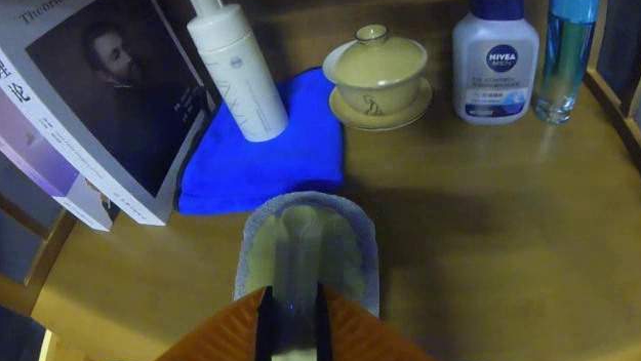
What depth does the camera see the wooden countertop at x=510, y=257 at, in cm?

The camera is 17.6cm from the wooden countertop at x=510, y=257.

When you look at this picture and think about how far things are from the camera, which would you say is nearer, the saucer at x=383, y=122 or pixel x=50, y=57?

Pixel x=50, y=57 is in front.

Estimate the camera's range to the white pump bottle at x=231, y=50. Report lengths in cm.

Roughly 20.4cm from the viewpoint.

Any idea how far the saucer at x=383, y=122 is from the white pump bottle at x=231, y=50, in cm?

~12.6cm

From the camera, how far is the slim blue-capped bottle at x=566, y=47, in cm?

Approximately 16.8cm.

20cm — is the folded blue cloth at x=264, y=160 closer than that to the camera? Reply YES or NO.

NO

